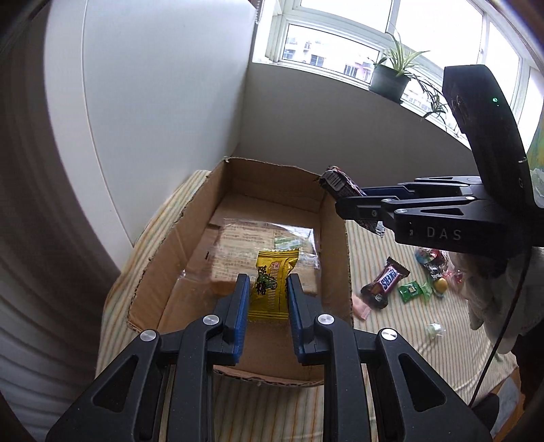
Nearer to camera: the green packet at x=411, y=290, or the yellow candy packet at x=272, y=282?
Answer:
The yellow candy packet
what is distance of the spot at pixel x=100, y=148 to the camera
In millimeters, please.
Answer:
125 millimeters
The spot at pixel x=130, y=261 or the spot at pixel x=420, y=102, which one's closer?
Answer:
The spot at pixel x=130, y=261
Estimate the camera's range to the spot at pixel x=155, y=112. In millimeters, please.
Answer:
195 millimeters
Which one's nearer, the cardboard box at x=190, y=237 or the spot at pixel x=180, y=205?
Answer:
The cardboard box at x=190, y=237
